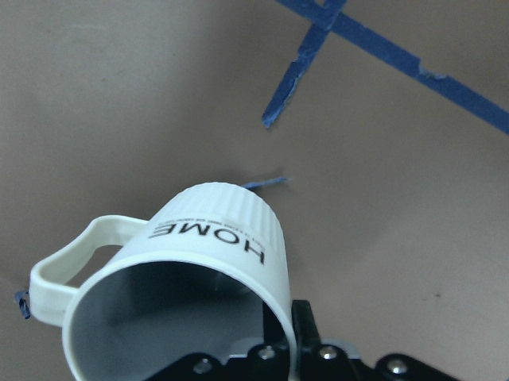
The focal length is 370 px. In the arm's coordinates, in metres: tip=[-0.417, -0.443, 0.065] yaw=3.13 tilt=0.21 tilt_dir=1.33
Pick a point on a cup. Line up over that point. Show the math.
Cup: pixel (186, 287)
Going straight down, the gripper lands at: (282, 244)
Offset right in the picture ≈ -0.056 m
Offset up in the picture ≈ -0.013 m
Picture right, in the arm's axes = (cos(yaw), sin(yaw)) = (cos(3.13), sin(3.13)) = (-1.000, 0.012)
Picture up, in the arm's axes = (-sin(yaw), cos(yaw)) = (-0.012, -1.000)
Move = offset right * picture right + offset up * picture up = -0.056 * (-1.000, 0.012) + (-0.013) * (-0.012, -1.000) = (0.056, 0.012) m
Target = tip + move = (-0.417, -0.443) + (0.056, 0.012) = (-0.361, -0.431) m
Distance to move = sqrt(0.056^2 + 0.012^2) = 0.057 m
Already lined up (within 0.02 m)? 0.057 >= 0.02, so no
